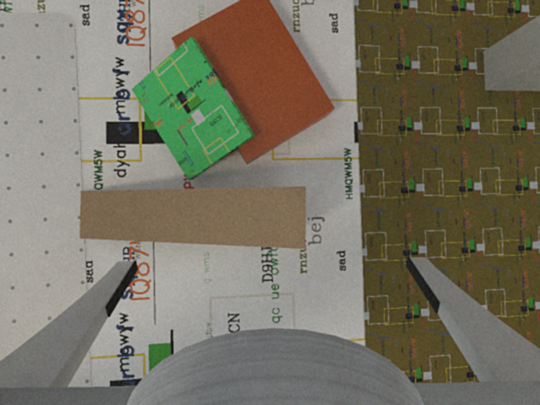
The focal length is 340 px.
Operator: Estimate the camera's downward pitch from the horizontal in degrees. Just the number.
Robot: 84
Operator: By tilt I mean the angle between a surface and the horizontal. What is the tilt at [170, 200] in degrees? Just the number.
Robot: 27
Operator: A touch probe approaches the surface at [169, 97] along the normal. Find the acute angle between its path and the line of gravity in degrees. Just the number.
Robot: 26
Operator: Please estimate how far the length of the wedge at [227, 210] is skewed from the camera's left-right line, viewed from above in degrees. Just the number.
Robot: 0
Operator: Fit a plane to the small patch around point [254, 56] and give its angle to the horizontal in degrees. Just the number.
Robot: 0
